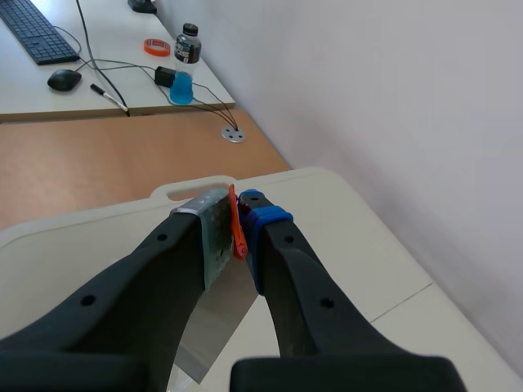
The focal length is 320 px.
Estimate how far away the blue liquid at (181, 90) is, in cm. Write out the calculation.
True size ≈ 9.1 cm
Edges: (181, 72), (181, 104)
Size in pixels = 104 - 72 = 32 px
Depth = focal length · true size / size in pixels = 320 · 9.1 / 32 = 91.0 cm
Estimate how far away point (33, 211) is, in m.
0.608
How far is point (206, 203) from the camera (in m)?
0.112
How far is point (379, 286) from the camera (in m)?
0.448
